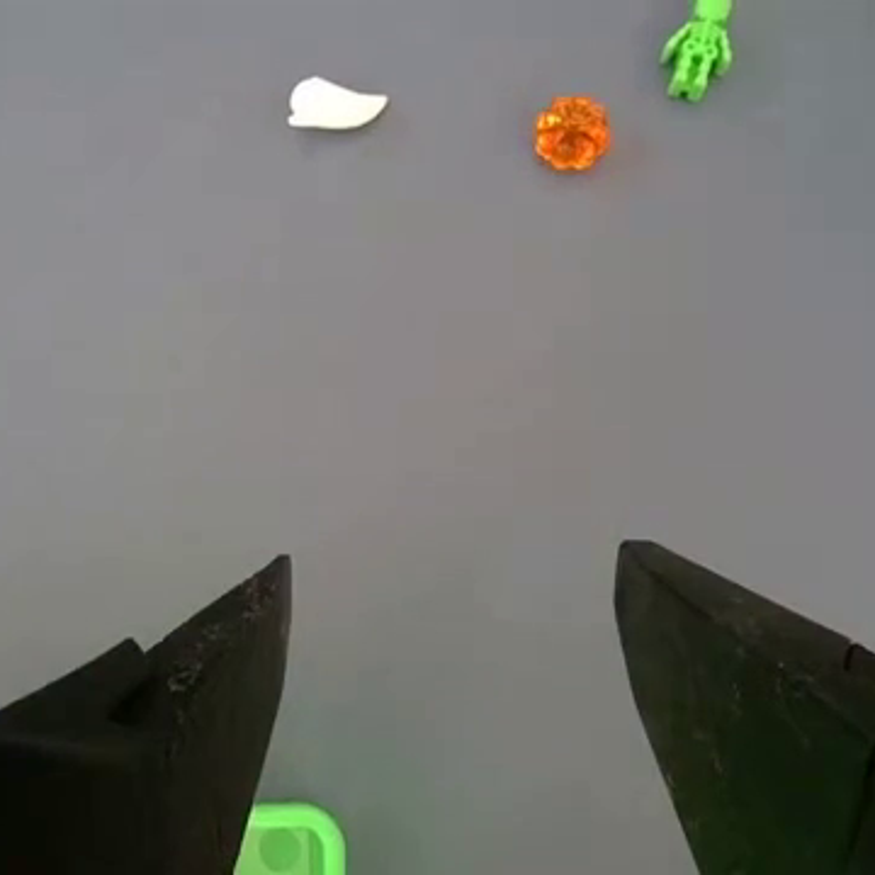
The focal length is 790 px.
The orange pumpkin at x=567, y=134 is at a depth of 25 centimeters.
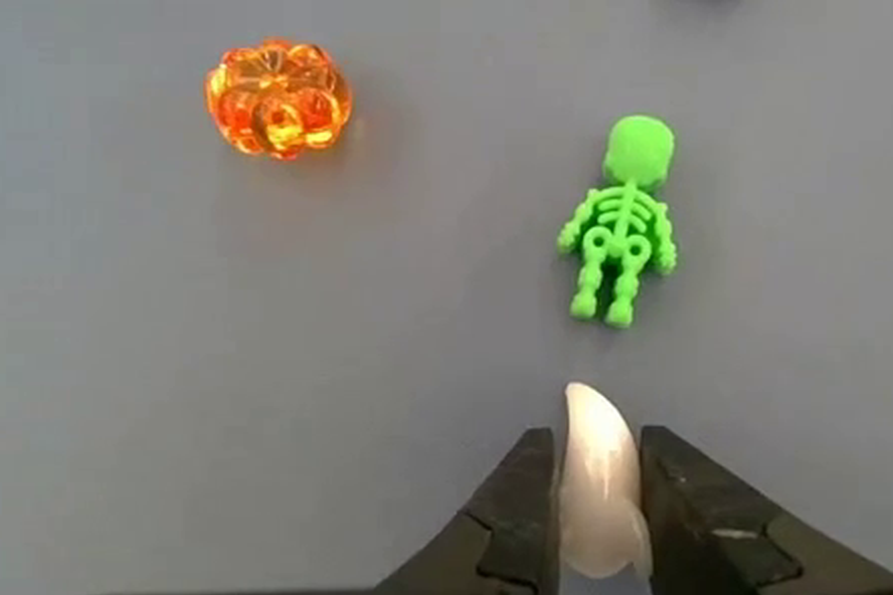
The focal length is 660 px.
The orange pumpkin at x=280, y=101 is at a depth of 11 centimeters.
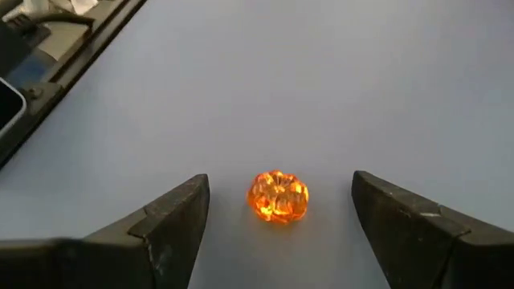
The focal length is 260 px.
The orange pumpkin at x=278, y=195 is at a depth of 10 centimeters.
